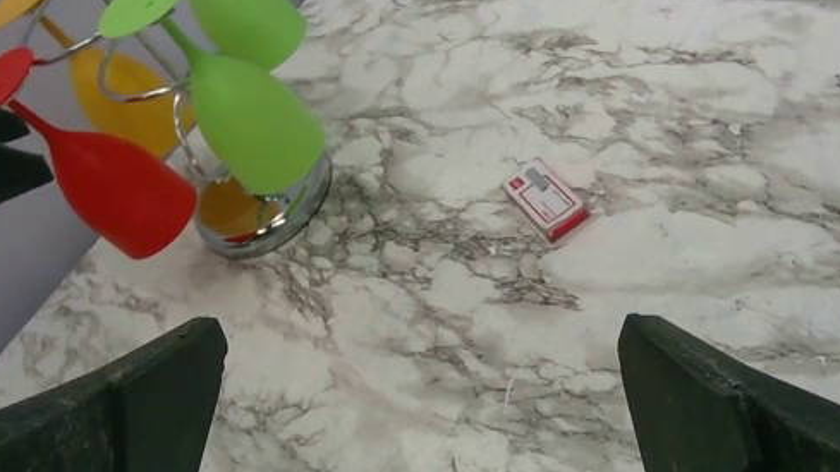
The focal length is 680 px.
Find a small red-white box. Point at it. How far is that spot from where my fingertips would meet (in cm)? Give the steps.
Where the fingertips would meet: at (420, 328), depth ≈ 14.9 cm
Small red-white box: at (541, 194), depth ≈ 52.2 cm
Forward = object depth - fingertip depth = 52.2 - 14.9 = 37.3 cm
Right of the fingertips ≈ 7.6 cm
Down from the fingertips ≈ -5.7 cm
Distance = sqrt(forward^2 + right^2 + down^2) = sqrt(37.3^2 + 7.6^2 + (-5.7)^2) = 38.5 cm
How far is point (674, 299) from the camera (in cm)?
44.8
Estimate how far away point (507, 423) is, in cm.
44.3
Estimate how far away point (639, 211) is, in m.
0.50
